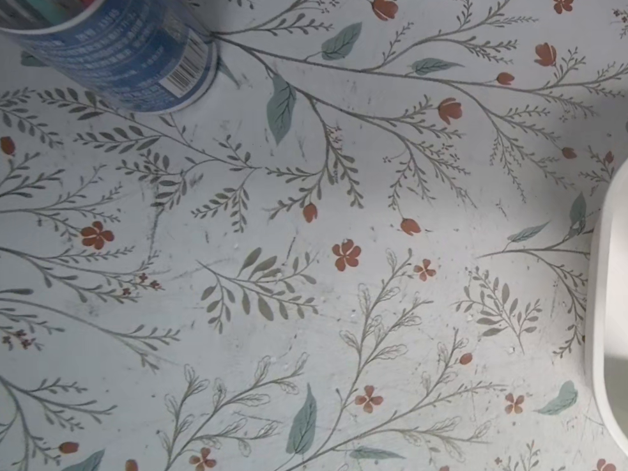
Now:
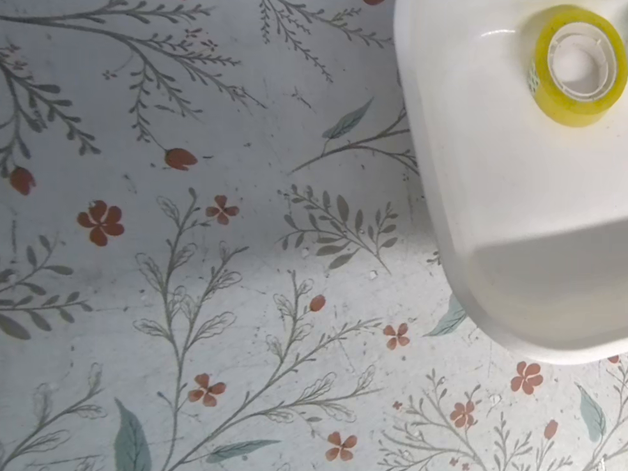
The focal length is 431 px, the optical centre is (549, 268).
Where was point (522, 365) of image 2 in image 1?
[601, 462]
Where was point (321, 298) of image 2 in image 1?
[469, 356]
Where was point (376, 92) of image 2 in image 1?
[553, 217]
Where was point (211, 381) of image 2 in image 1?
[374, 393]
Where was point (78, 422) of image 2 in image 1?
[278, 392]
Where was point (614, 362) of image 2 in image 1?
out of view
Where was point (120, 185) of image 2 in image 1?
[367, 232]
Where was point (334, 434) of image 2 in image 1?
[445, 467]
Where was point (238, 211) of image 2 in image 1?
[435, 274]
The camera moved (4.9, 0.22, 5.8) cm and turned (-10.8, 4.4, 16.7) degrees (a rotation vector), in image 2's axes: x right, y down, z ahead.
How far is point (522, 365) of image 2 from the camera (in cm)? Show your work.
In image 1: (601, 462)
Lens distortion: small, but non-square pixels can throw off triangulation
Depth by eye ≈ 22.5 cm
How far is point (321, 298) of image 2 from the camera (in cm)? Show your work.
In image 1: (469, 356)
Lens distortion: small
With the camera's turn undone = (469, 356) rotated by (10.8, -4.4, -16.7) degrees = (454, 299)
Disparity in x = 454 - 321 = 133 px
Pixels from centre = 454 - 549 = -95 px
Depth = (focal length * move right - pixels from centre * move ahead) / disparity = (431 * 4.9 - (-95) * 5.8) / 133 = (2111.9 - (-551)) / 133 = 2662.9 / 133 = 20.0 cm
